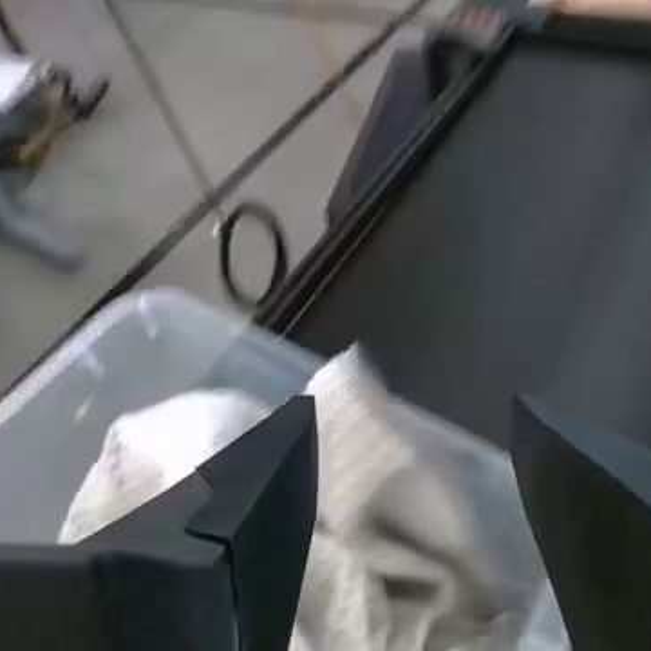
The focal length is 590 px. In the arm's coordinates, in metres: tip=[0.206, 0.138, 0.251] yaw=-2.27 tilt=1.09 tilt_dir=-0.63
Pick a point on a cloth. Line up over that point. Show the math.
Cloth: at (404, 590)
Going straight down, the gripper lands: below the picture
Error right in the picture ≈ -0.013 m
Error up in the picture ≈ 0.015 m
Picture right, in the arm's axes = (cos(yaw), sin(yaw)) = (cos(-2.27), sin(-2.27)) = (-0.644, -0.765)
Picture up, in the arm's axes = (-sin(yaw), cos(yaw)) = (0.765, -0.644)
Move = error right * picture right + error up * picture up = -0.013 * (-0.644, -0.765) + 0.015 * (0.765, -0.644) = (0.020, 0.000) m
Target = tip + move = (0.206, 0.138) + (0.020, 0.000) = (0.226, 0.138) m
Length of the move = sqrt(0.020^2 + 0.000^2) = 0.02000 m
Lined up before the move (within 0.02 m)? 0.02000 >= 0.02, so no
